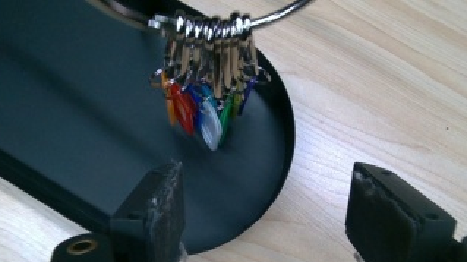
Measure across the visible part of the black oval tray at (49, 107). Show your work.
Real size ≈ 14.6 cm
Edges: (70, 218), (128, 26)
Apparent size = √((128 − 70)² + (218 − 26)²) = 201 px
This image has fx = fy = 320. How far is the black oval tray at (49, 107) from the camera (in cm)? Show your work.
Distance from the camera = focal length × real size ÷ apparent size = 320 × 14.6 ÷ 201 = 23.2 cm
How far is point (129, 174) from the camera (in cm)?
21.8
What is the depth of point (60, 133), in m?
0.222
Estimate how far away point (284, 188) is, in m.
0.224
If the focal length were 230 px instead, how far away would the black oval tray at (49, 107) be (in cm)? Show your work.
Distance from the camera = focal length × real size ÷ apparent size = 230 × 14.6 ÷ 201 = 16.7 cm
